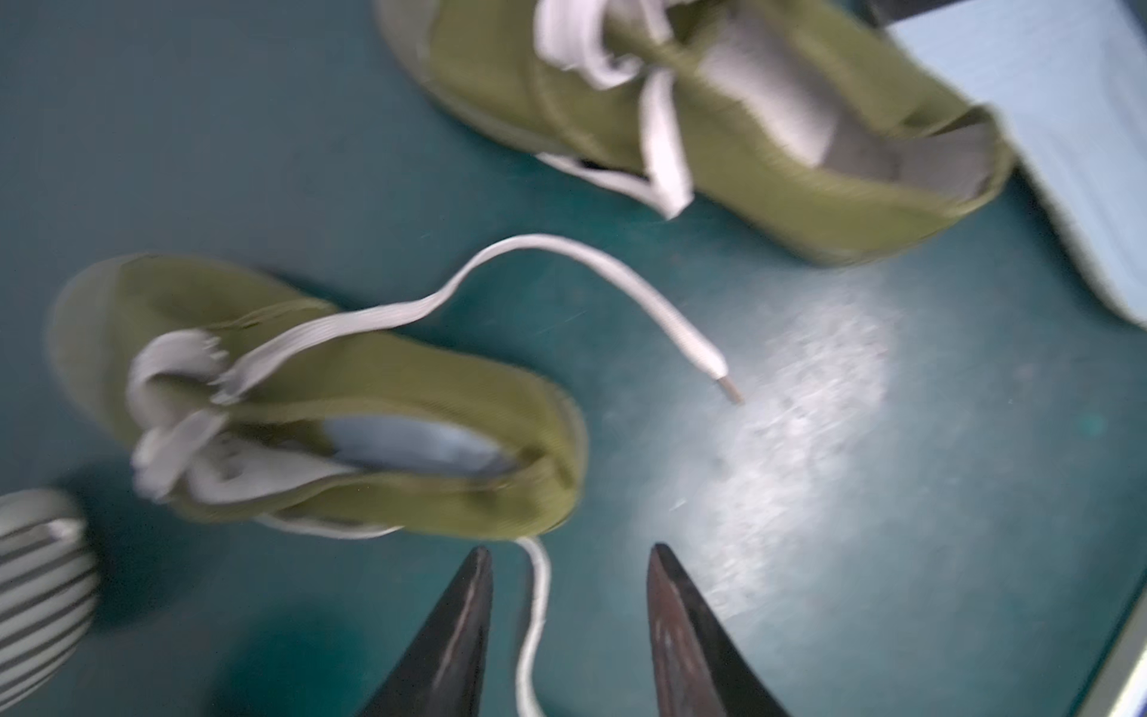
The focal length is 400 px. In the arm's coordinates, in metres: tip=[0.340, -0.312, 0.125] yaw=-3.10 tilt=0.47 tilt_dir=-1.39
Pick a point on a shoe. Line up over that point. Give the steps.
Shoe: pixel (531, 76)
Spot straight below the gripper: (578, 489)
Offset right in the picture ≈ -0.017 m
Offset up in the picture ≈ 0.148 m
Picture right, in the arm's axes = (cos(yaw), sin(yaw)) = (cos(-3.10), sin(-3.10)) = (-0.999, -0.042)
Picture up, in the arm's axes = (-sin(yaw), cos(yaw)) = (0.042, -0.999)
Move = offset right × picture right + offset up × picture up = -0.017 × (-0.999, -0.042) + 0.148 × (0.042, -0.999) = (0.023, -0.147) m
Goal = tip + move = (0.340, -0.312) + (0.023, -0.147) = (0.363, -0.459) m
Distance to move = √(0.023² + (-0.147)²) = 0.149 m
Already lined up (within 0.02 m)? 0.149 ≥ 0.02, so no
